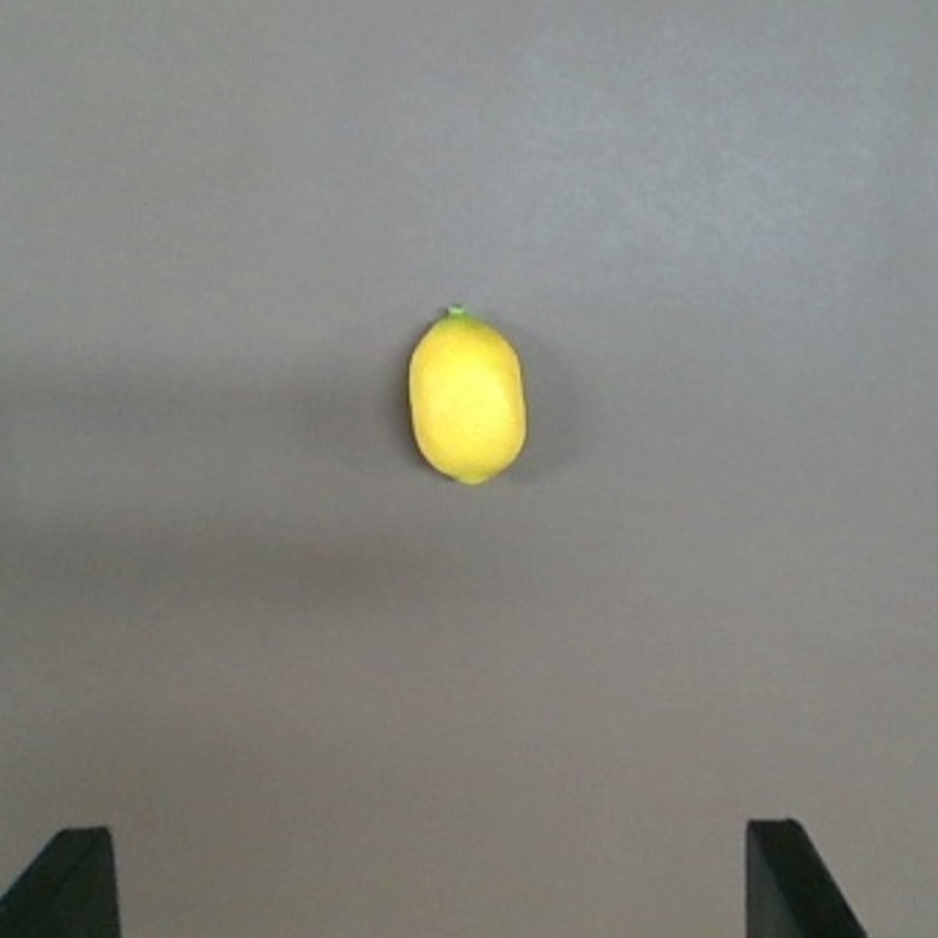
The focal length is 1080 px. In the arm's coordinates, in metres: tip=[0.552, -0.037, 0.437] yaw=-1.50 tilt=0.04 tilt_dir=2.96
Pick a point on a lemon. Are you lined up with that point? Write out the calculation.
Lemon: pixel (469, 397)
Where the gripper would land: (483, 445)
Gap right in the picture: about -0.006 m
Gap up in the picture: about 0.025 m
Picture right, in the arm's axes = (cos(yaw), sin(yaw)) = (cos(-1.50), sin(-1.50)) = (0.071, -0.997)
Picture up, in the arm's axes = (-sin(yaw), cos(yaw)) = (0.997, 0.071)
Move = gap right * picture right + gap up * picture up = -0.006 * (0.071, -0.997) + 0.025 * (0.997, 0.071) = (0.024, 0.008) m
Target = tip + move = (0.552, -0.037) + (0.024, 0.008) = (0.576, -0.029) m
Length of the move = sqrt(0.024^2 + 0.008^2) = 0.025 m
Lined up (within 0.02 m)? 0.025 >= 0.02, so no
